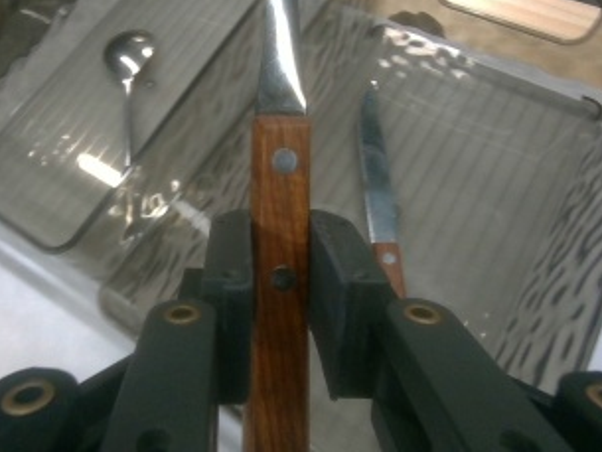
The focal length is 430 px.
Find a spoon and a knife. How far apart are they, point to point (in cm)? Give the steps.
Spoon: pixel (129, 52), depth ≈ 30.7 cm
Knife: pixel (279, 164), depth ≈ 8.3 cm
Offset across the image ≈ 13.8 cm
Depth offset = 30.7 - 8.3 = 22.4 cm
Distance = √(offset across the image² + depth offset²) = √(13.8² + 22.4²) = 26.3 cm
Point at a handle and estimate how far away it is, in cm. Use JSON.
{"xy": [387, 249], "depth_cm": 22.5}
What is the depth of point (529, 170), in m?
0.24
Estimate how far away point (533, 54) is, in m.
0.25
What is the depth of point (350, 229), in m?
0.09
